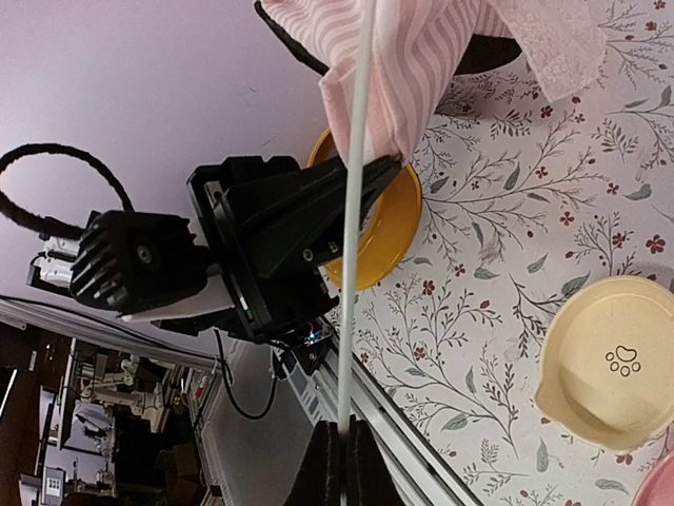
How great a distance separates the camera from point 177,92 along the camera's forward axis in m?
0.570

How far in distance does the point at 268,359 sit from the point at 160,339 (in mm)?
268

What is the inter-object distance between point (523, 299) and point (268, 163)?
0.260 meters

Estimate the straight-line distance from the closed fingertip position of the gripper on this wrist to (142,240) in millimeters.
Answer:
92

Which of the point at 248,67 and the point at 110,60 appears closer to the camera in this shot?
the point at 110,60

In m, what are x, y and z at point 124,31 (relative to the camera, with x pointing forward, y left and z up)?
(0.478, 0.380, 0.391)

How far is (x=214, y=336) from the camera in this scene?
0.785 m

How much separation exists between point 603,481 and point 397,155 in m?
0.289

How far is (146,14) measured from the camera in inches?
19.01

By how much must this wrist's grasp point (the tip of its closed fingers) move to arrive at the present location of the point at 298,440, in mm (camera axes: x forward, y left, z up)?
(411, 63, -241)

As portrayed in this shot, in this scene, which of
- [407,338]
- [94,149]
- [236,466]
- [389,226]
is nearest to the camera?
[407,338]

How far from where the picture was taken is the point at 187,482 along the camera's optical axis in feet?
7.250

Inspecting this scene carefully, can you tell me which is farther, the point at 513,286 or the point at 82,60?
the point at 82,60

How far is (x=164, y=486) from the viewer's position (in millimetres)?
2557

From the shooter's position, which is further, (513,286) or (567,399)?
(513,286)

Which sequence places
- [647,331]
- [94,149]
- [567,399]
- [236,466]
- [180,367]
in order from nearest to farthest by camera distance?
[647,331] → [567,399] → [94,149] → [236,466] → [180,367]

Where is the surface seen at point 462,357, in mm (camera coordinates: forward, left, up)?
(342, -127, -109)

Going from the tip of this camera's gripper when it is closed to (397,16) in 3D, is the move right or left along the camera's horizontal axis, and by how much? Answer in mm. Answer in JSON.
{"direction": "right", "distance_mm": 21}

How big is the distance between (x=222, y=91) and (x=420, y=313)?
1.724 feet

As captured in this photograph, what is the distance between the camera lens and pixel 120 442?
262.3 centimetres

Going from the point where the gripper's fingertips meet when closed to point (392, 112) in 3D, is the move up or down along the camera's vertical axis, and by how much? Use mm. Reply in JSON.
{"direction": "up", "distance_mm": 106}

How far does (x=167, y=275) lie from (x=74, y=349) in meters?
0.882

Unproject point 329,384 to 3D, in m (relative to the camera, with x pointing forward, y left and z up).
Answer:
(0.496, 0.014, -0.192)

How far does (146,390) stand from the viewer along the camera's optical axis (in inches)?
46.42

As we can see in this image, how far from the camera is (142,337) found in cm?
69.1

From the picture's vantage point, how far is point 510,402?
0.930 feet

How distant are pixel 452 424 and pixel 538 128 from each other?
33.1 centimetres
